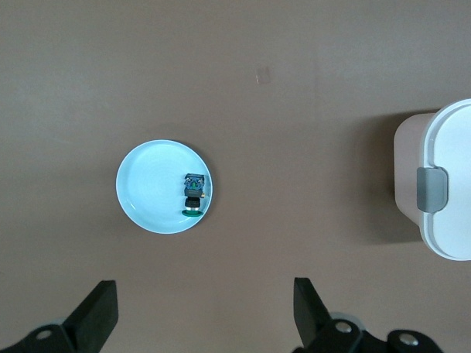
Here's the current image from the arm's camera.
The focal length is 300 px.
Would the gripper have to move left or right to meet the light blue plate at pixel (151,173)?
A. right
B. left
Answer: B.
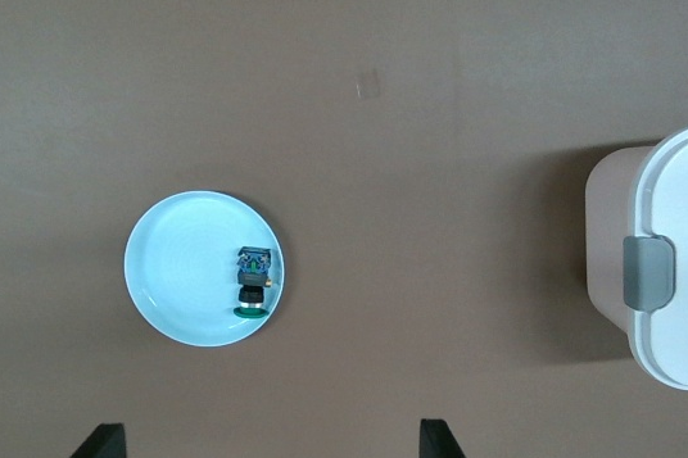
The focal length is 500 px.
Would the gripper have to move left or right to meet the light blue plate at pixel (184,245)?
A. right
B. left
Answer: B.
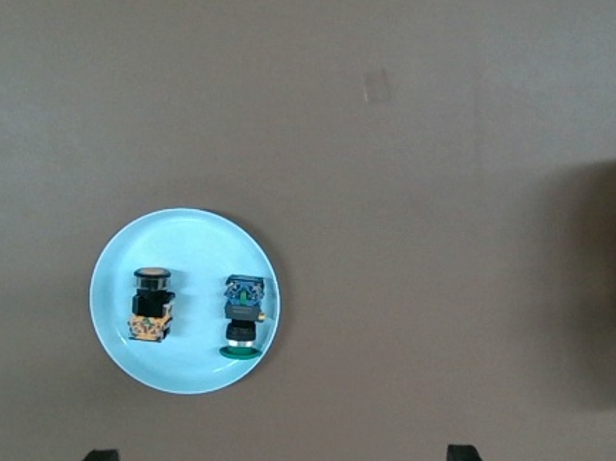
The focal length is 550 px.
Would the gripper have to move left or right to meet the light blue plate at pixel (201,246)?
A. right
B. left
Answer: B.
